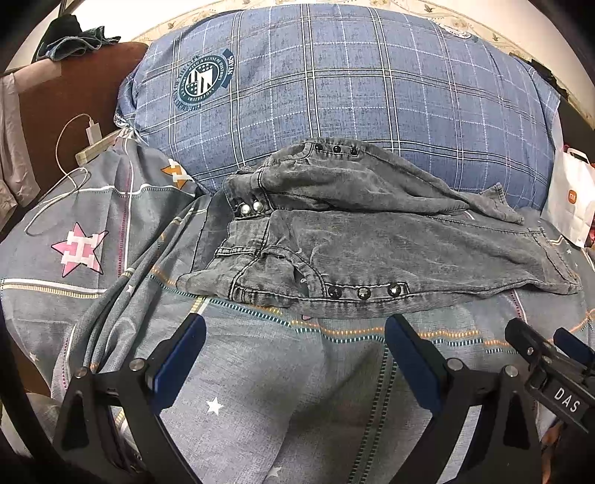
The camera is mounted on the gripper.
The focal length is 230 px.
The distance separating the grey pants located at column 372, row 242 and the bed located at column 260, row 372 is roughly 0.21 m.
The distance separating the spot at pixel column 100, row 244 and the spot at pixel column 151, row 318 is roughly 0.16 m.
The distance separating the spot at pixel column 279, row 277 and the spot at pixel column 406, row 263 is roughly 0.15 m.
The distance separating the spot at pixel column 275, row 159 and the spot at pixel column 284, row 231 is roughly 0.18 m.
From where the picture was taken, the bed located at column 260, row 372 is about 0.19 m away.
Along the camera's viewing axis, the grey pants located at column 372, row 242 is 0.29 m out.
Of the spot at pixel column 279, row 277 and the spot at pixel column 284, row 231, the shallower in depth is the spot at pixel column 279, row 277.
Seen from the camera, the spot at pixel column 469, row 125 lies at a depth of 0.34 m.
